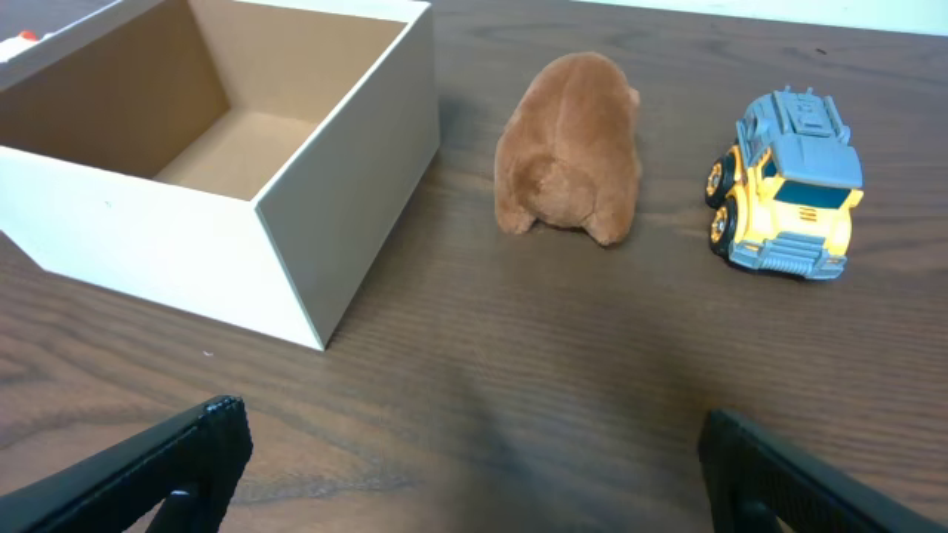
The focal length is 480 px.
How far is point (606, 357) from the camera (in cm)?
24.5
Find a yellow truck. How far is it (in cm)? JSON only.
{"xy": [785, 179], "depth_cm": 23.8}
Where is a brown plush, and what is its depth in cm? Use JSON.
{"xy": [568, 168], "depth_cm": 25.2}
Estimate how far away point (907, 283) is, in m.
0.27
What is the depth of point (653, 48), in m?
0.46
